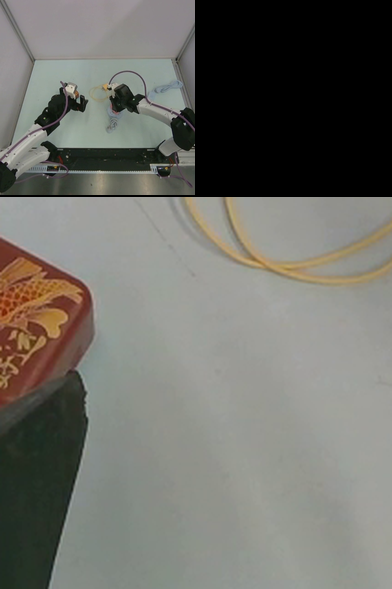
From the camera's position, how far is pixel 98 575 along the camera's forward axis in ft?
1.08

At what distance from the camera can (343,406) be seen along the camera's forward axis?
0.34m

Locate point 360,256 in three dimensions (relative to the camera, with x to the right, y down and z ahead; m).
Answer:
(0.085, -0.071, 0.362)

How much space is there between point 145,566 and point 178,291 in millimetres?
131

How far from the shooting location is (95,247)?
372 mm

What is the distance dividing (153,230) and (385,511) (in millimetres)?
183

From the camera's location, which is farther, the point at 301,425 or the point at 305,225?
the point at 305,225

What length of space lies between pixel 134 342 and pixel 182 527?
91 mm

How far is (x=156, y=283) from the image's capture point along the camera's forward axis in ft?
1.20

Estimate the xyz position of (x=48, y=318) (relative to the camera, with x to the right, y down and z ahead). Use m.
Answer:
(-0.053, -0.028, 0.269)

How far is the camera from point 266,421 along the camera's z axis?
1.121 ft

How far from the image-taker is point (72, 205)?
1.248ft

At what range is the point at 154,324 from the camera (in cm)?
35.9

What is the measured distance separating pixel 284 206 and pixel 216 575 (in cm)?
18.8

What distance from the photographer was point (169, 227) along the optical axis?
0.37 metres

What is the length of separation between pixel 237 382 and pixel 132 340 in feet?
0.18

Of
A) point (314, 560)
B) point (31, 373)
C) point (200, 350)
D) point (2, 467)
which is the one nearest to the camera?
point (2, 467)

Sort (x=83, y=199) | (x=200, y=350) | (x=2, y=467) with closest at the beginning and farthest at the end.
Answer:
(x=2, y=467), (x=200, y=350), (x=83, y=199)

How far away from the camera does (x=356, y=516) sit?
1.071 ft

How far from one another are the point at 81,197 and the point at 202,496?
0.17 metres

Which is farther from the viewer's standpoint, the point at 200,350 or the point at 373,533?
the point at 200,350

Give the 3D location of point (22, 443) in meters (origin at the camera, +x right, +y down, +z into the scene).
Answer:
(-0.028, 0.008, 0.125)

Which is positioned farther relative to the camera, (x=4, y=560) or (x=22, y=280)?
(x=22, y=280)
